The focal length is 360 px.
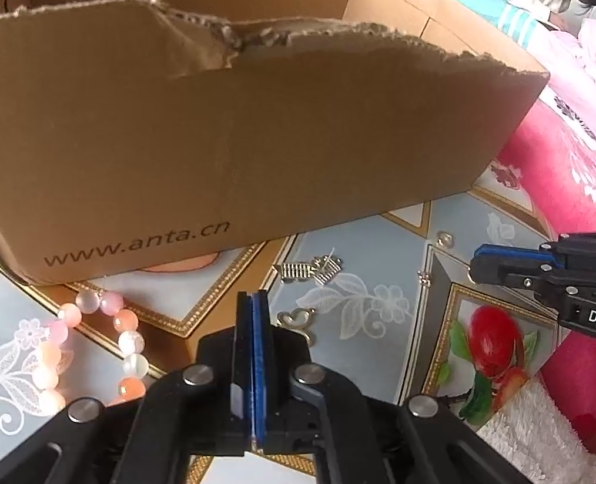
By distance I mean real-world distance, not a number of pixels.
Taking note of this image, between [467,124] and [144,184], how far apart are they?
15.8cm

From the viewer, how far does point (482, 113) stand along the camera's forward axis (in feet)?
0.545

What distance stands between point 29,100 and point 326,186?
0.394ft

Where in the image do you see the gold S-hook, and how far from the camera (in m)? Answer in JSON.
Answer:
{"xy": [298, 318], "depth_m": 0.157}

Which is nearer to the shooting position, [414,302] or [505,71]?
[505,71]

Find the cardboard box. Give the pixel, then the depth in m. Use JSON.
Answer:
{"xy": [216, 151], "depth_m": 0.106}

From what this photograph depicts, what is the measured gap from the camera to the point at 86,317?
0.125 m

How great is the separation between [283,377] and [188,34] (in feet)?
0.277

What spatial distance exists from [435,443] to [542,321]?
0.672ft

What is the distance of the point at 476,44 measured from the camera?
215 millimetres

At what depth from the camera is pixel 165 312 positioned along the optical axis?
0.139 meters

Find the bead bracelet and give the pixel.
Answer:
(95, 350)

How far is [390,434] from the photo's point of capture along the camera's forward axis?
73mm

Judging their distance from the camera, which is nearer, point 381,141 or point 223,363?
point 223,363

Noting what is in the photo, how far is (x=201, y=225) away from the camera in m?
0.138

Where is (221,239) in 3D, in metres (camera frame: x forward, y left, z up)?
(0.154, 0.033, 0.001)

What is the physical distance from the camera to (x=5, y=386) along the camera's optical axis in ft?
0.314

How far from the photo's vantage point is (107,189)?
9.8 centimetres

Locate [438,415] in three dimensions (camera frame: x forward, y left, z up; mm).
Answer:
(70, -32, -39)
